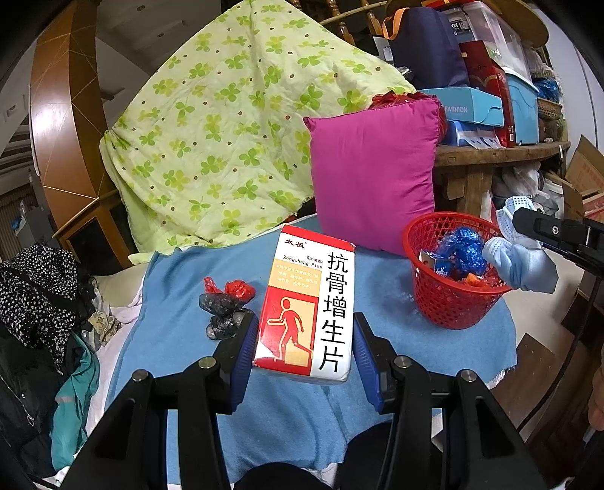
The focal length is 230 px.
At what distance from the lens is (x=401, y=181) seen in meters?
0.43

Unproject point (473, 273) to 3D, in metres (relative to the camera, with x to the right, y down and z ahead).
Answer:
(0.342, 0.029, 0.369)

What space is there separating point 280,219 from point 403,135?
2.356 ft

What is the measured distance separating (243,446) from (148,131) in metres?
1.32

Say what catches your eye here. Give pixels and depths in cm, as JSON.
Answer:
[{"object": "blue cloth", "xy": [181, 332], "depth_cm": 52.4}, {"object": "red-and-white cardboard medicine box", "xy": [310, 305], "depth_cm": 11.3}]

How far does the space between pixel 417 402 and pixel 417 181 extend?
1.508 feet

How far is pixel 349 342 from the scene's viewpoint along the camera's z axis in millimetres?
106

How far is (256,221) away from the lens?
1.02m

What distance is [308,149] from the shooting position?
0.84 meters

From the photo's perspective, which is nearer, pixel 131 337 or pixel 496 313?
pixel 496 313

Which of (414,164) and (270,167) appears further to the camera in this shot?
(270,167)

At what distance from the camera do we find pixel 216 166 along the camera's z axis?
1.02 metres

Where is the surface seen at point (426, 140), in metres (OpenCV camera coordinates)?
(0.248, -0.236, 0.369)

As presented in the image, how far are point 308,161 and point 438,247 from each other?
0.66 metres

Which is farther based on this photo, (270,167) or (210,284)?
(270,167)

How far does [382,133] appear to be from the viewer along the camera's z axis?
16.59 inches

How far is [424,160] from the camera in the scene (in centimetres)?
38.9

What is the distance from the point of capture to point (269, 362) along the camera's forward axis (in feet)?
0.31
